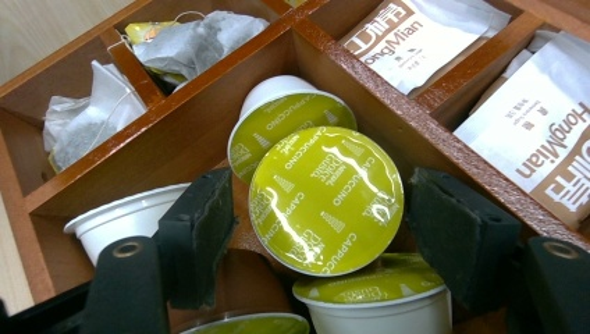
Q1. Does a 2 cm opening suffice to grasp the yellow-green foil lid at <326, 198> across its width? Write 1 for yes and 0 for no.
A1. 0

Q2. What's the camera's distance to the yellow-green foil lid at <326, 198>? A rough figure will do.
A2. It's 10 cm away.

